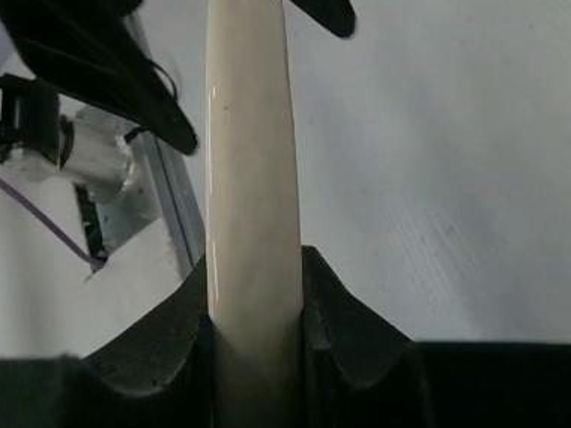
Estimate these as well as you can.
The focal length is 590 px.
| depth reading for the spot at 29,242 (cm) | 73.5 |
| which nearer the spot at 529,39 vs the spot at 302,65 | spot at 529,39 |
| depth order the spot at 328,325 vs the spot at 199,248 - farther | spot at 199,248 |
